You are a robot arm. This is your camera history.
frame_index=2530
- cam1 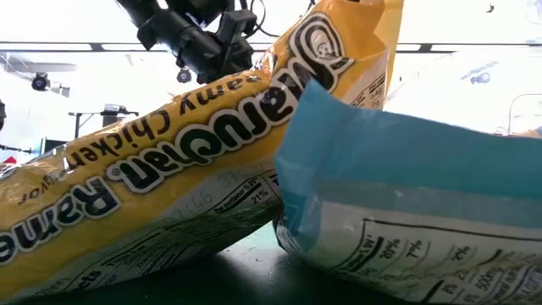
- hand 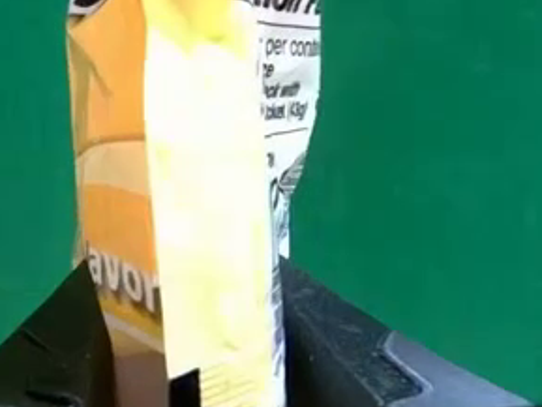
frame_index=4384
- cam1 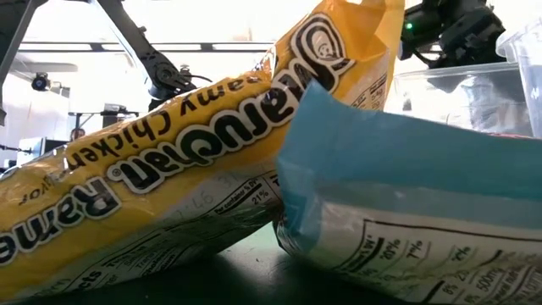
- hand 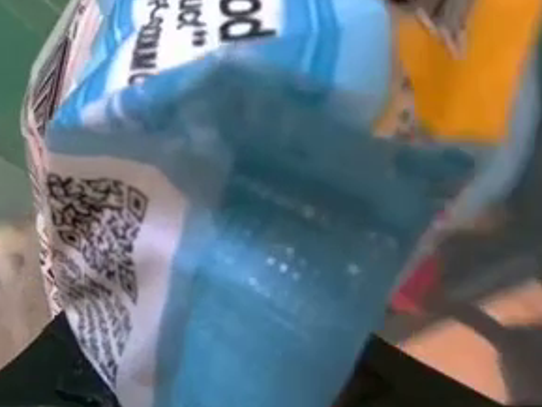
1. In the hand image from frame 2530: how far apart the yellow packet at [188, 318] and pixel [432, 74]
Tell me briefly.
19.7 cm or so.
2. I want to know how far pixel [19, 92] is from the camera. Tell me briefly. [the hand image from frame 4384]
23.4 cm.
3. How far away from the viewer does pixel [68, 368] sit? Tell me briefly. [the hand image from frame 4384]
6.4 cm, roughly.
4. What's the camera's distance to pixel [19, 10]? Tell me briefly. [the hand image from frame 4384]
About 20.8 cm.
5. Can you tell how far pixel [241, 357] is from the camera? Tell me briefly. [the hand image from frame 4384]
Close to 5.8 cm.
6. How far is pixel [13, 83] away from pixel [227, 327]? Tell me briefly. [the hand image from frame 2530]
approx 23.3 cm
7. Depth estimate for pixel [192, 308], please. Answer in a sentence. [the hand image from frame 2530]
Pixel [192, 308] sits about 6.9 cm away.
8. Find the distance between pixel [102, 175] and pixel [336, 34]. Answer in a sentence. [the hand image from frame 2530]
My estimate is 19.3 cm.
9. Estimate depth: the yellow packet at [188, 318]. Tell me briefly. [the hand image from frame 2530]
About 6.9 cm.
